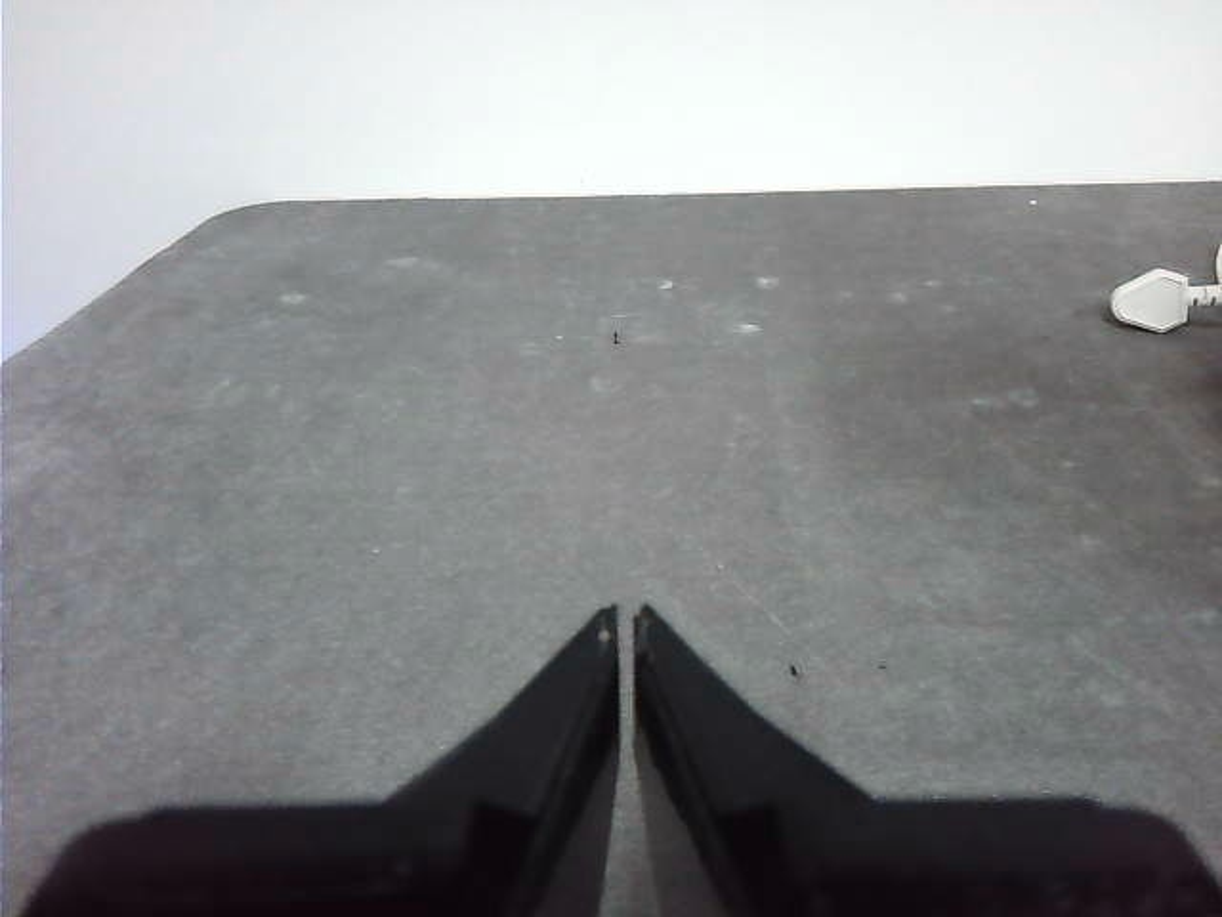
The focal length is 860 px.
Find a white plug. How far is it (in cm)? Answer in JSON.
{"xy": [1156, 300], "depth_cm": 46.2}
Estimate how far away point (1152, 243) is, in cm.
57.1
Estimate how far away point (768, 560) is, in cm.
31.4
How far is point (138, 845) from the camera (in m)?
0.054
